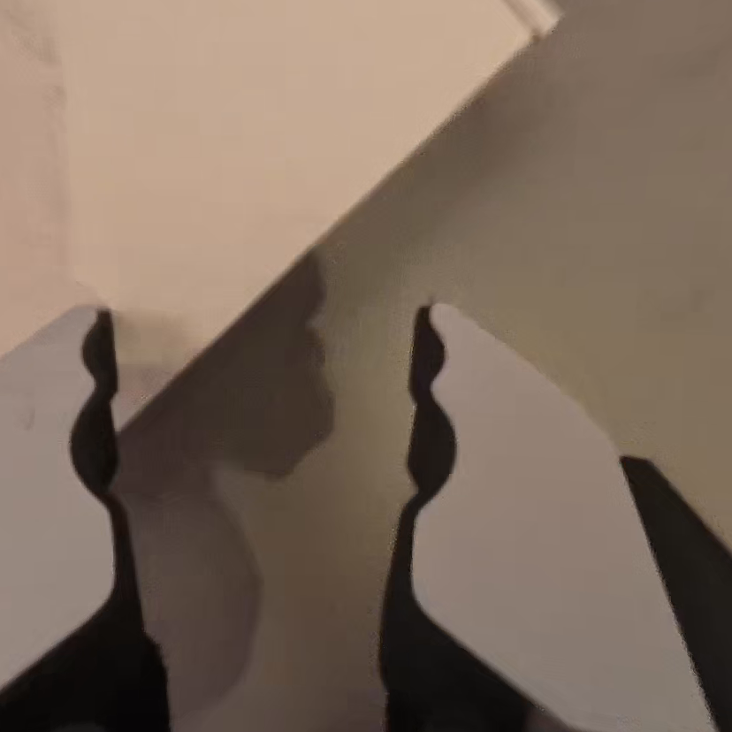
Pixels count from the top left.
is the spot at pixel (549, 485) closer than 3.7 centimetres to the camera no
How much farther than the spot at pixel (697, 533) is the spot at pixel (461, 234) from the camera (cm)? 11.6 centimetres
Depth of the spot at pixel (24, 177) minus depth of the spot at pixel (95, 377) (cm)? 3.1 centimetres
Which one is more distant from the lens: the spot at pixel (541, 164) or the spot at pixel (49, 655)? the spot at pixel (541, 164)
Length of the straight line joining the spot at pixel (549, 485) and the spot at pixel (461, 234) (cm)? 12.3 centimetres
